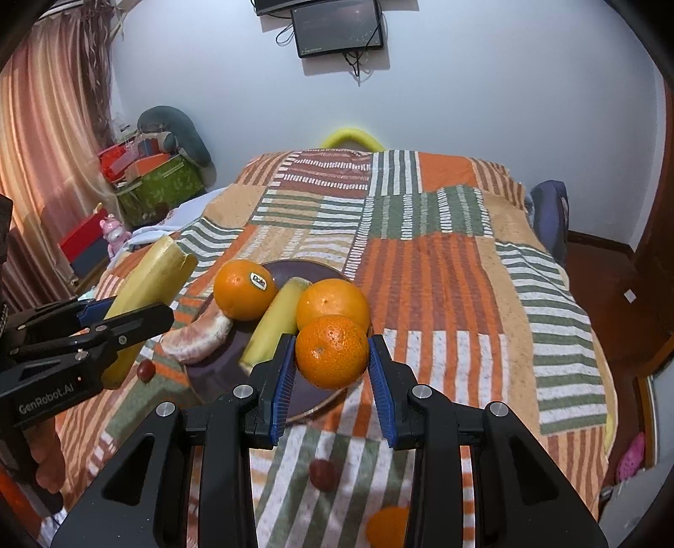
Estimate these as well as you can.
Input: Is point (217, 349) more distant from the camera than 40 cm?
Output: no
Input: Estimate the camera's range to the striped patchwork blanket at (421, 261).
Output: ~32.8 cm
Input: How far is it from the small mandarin at (332, 351) over to point (204, 204)?
Output: ~87.8 cm
Input: Camera distance of the small mandarin at (332, 351)?
Output: ~10.0 cm
Input: For the log: distance between the striped patchwork blanket at (421, 261) and the peeled pinkish citrus segment at (198, 339)?
Output: ~28.2 cm
Input: how much further back is point (368, 274) compared to the peeled pinkish citrus segment at (198, 339)
Output: ~9.6 cm
Input: Using depth, how far is point (133, 278) from point (217, 349)?
Output: ~14.4 cm
Input: distance camera point (133, 278)
Output: ~12.8 cm
